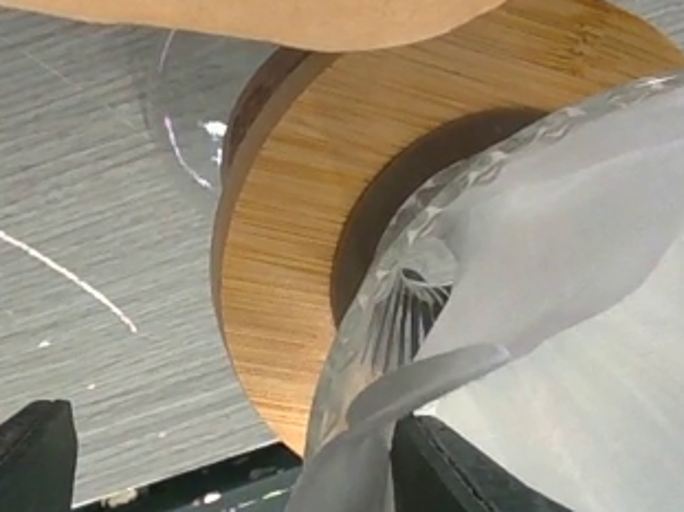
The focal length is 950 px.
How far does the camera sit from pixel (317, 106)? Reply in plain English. It's 16 cm away.
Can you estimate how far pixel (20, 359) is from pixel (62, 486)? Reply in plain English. Approximately 19 cm.
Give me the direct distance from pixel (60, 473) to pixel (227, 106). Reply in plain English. Straight line: 18 cm.
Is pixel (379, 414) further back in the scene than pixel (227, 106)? No.
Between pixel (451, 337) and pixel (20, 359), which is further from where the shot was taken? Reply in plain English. Looks like pixel (20, 359).
